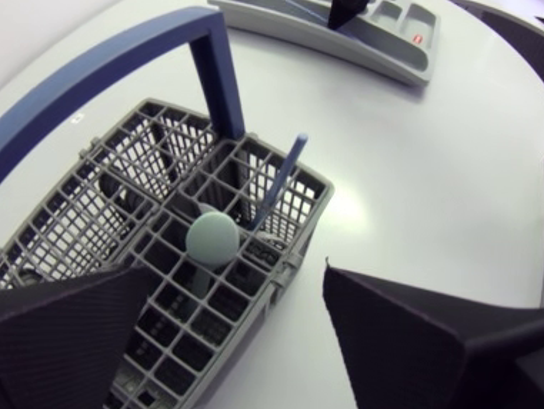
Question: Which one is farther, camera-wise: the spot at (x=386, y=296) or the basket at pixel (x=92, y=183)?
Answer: the basket at pixel (x=92, y=183)

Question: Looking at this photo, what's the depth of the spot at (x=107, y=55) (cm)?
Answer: 8.6 centimeters

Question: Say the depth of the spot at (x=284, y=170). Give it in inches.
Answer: 6.7 inches

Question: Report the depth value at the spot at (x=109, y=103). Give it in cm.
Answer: 38.1 centimeters

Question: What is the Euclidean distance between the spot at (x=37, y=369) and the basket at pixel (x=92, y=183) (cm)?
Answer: 15.6 centimeters

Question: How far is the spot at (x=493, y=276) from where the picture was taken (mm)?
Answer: 276 millimeters

